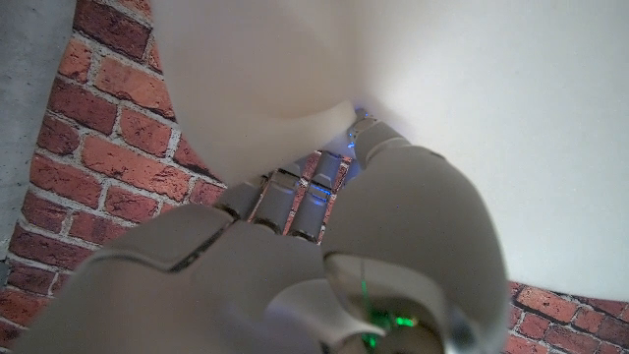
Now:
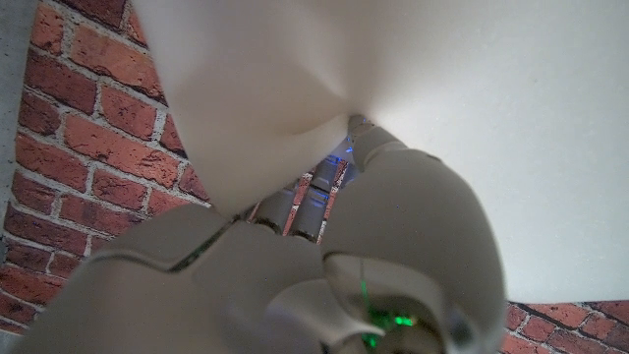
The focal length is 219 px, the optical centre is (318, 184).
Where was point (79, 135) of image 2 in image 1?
[96, 154]
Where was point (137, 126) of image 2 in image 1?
[152, 144]
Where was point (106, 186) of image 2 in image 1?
[119, 202]
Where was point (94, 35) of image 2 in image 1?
[118, 65]
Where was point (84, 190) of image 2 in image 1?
[96, 206]
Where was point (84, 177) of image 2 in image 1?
[97, 194]
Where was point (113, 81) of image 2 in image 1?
[133, 104]
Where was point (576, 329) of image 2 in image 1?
[569, 324]
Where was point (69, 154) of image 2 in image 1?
[84, 173]
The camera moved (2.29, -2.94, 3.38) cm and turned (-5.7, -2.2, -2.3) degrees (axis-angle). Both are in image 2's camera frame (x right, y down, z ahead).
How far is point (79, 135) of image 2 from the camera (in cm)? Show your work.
Match in image 1: (96, 154)
Lens distortion: small
Without the rotation = (96, 154) rotated by (5.7, 2.2, 2.3) degrees = (110, 124)
Parallax in x = 110 - 79 = 31 px
Pixels from centre = 110 - 318 = -208 px
Depth = (focal length · move right - pixels from centre · move ahead) / parallax = (219 · 2.29 - (-208) · 3.38) / 31 = (501.51 - (-703.04)) / 31 = 1204.55 / 31 = 38.9 cm
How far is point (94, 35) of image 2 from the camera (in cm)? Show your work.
Match in image 1: (118, 65)
Lens distortion: small, but non-square pixels can throw off triangulation
Depth ≈ 34.4 cm
